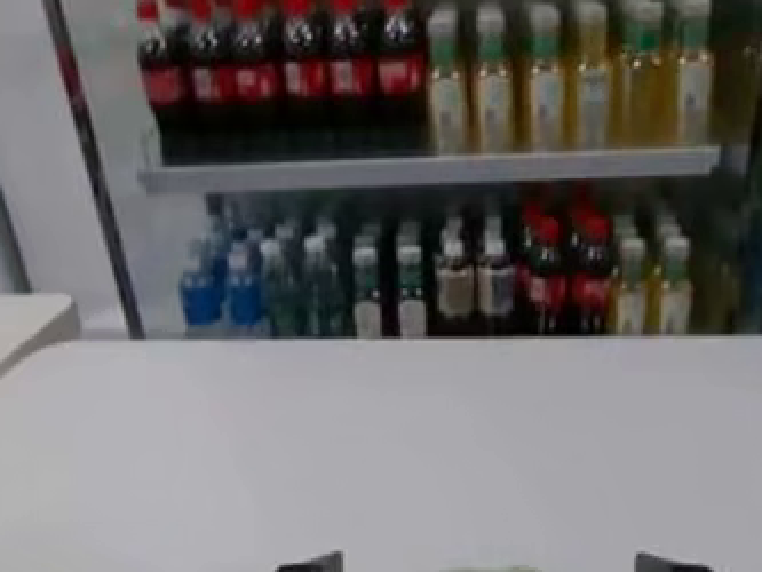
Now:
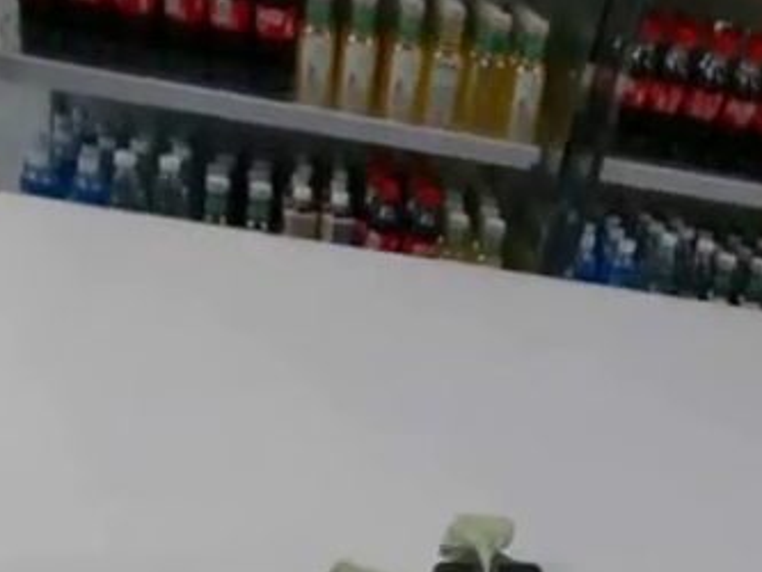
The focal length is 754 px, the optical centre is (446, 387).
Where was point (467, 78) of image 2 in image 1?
[620, 86]
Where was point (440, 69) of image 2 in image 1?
[587, 84]
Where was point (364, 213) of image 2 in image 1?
[525, 259]
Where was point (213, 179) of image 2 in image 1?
[361, 252]
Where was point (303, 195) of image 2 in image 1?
[454, 251]
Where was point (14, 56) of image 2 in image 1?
[158, 169]
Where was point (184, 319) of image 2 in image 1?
[239, 501]
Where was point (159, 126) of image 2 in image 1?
[305, 208]
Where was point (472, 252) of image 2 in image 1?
[654, 281]
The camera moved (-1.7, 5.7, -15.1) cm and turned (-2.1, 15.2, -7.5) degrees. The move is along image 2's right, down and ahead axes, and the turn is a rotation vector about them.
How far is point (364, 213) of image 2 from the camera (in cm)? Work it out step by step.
In image 1: (525, 259)
Lens distortion: small
With the camera's turn undone = (525, 259) rotated by (2.1, -15.2, 7.5) degrees = (342, 228)
Shift in x = 342 - 364 = -22 px
Pixels from centre = 342 - 446 = -104 px
Depth = (focal length · move right - pixels from centre · move ahead) / shift = (754 · (-1.7) - (-104) · (-15.1)) / (-22) = (-1281.8 - 1570.4) / (-22) = -2852.2 / (-22) = 129.6 cm
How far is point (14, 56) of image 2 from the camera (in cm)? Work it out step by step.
In image 1: (158, 169)
Lens distortion: small
With the camera's turn undone = (158, 169) rotated by (2.1, -15.2, 7.5) degrees = (-69, 47)
Shift in x = -69 - 14 = -83 px
Pixels from centre = -69 - 446 = -515 px
Depth = (focal length · move right - pixels from centre · move ahead) / shift = (754 · (-1.7) - (-515) · (-15.1)) / (-83) = (-1281.8 - 7776.5) / (-83) = -9058.3 / (-83) = 109.1 cm
